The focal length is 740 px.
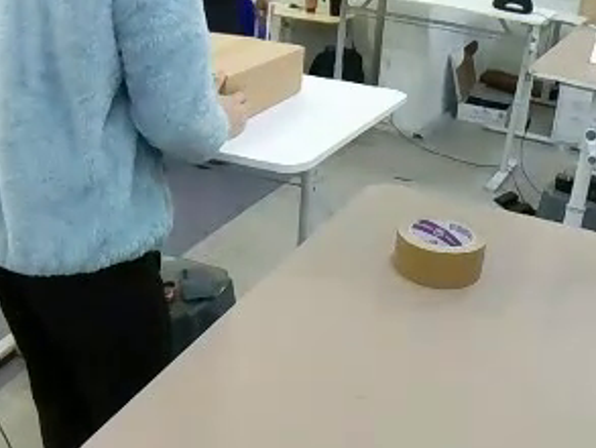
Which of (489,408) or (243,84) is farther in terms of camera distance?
(243,84)

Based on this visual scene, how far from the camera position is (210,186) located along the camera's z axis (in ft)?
10.875

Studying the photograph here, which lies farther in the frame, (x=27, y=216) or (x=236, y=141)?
(x=236, y=141)

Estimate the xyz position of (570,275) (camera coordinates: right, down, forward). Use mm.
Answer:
(340, 64, 879)

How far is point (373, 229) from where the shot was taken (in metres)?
0.967

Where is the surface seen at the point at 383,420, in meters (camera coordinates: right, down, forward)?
(0.073, 0.171, 0.626)

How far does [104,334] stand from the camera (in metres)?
1.046

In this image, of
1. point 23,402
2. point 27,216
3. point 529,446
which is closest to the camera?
point 529,446

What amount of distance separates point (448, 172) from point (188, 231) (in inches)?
62.48

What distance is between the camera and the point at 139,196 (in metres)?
0.989

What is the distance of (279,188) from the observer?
3338mm

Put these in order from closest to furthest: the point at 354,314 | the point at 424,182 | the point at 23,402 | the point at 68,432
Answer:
1. the point at 354,314
2. the point at 68,432
3. the point at 23,402
4. the point at 424,182

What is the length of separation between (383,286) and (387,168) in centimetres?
310.0

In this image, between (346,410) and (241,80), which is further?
(241,80)

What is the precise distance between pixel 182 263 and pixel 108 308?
2.669 ft

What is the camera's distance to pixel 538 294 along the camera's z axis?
834 mm

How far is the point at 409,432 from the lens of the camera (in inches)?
23.97

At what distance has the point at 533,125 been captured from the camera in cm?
454.4

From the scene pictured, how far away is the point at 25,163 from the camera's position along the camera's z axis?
88.9 centimetres

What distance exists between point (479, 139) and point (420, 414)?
3.958 meters

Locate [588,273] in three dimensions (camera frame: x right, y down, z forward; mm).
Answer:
(370, 62, 888)

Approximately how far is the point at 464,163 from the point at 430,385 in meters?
3.470

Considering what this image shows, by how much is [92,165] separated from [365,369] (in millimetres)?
446
